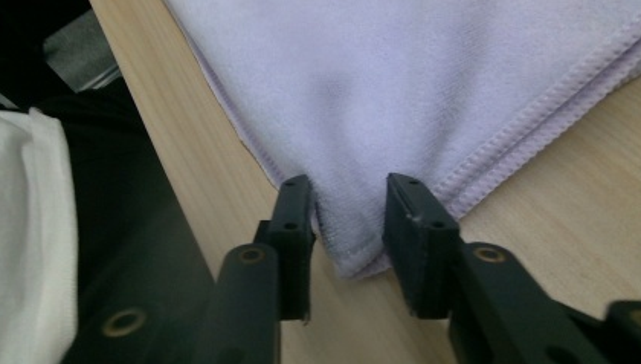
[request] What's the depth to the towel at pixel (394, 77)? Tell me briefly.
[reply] 0.134m.
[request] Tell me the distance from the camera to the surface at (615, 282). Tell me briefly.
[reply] Estimated at 0.098m.
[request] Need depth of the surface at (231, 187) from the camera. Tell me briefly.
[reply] Around 0.145m.
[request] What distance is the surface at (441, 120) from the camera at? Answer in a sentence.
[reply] The surface at (441, 120) sits about 0.114m away.
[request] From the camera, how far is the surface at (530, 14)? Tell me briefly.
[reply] Close to 0.121m.
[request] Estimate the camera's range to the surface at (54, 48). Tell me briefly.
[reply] Looks like 1.454m.
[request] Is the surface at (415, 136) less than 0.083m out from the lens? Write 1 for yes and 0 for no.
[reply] 0
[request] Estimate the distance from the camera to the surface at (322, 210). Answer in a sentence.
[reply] I'd say 0.110m.
